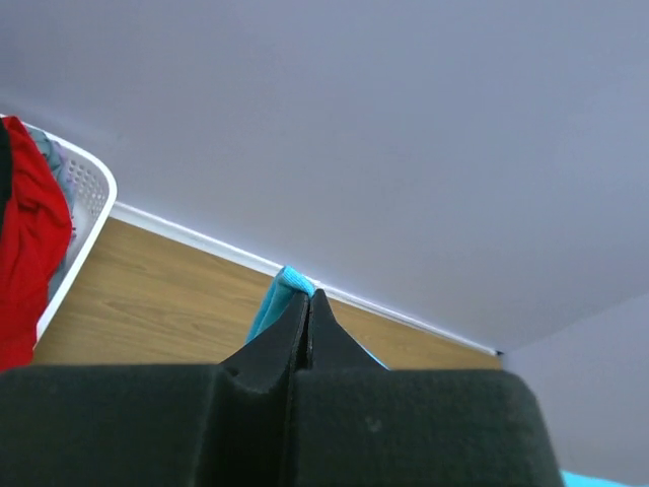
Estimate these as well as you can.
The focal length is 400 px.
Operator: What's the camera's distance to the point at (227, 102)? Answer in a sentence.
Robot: The depth at the point at (227, 102) is 513 mm.
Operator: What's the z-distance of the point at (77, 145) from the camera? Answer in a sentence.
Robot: In this image, the depth of the point at (77, 145) is roughly 569 mm.
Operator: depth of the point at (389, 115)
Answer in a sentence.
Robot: From the lens, the point at (389, 115) is about 521 mm away.
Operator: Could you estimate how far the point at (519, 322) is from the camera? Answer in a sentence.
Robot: The camera is separated from the point at (519, 322) by 905 mm.
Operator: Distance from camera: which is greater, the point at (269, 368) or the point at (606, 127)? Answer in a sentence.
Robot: Of the two, the point at (269, 368) and the point at (606, 127), the farther is the point at (606, 127).
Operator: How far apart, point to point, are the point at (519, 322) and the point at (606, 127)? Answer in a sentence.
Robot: As the crow flies, the point at (519, 322) to the point at (606, 127) is 507 mm.
